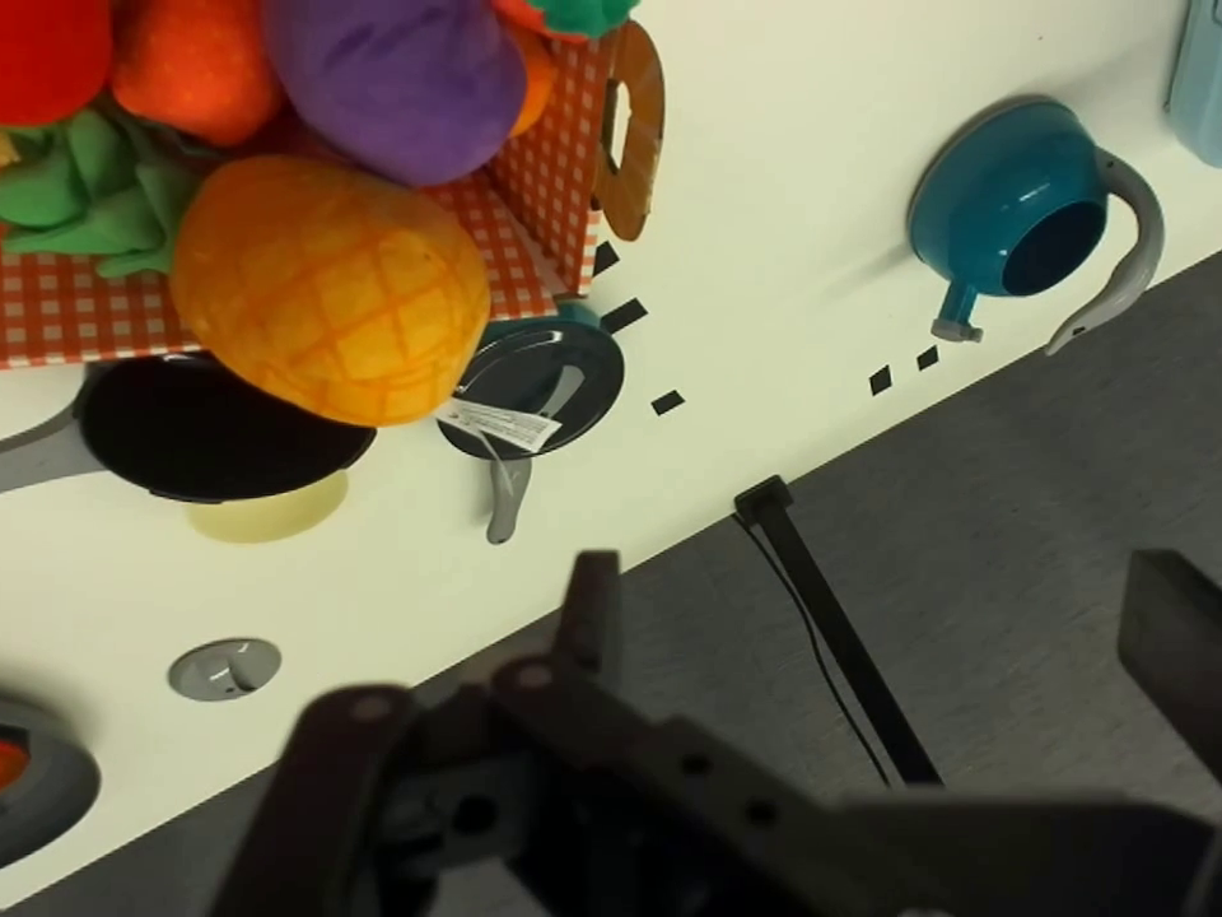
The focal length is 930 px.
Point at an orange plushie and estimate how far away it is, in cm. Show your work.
Position in the image: (330, 288)
Edge pixels: (280, 398), (376, 177)
Apparent span = √((376 - 280)² + (398 - 177)²) = 241 px
Physical span ≈ 7.6 cm
Depth = focal length × physical span / apparent span = 930 × 7.6 / 241 = 29.3 cm
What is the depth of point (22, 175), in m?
0.28
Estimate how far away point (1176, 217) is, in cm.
74.5
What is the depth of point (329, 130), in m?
0.28
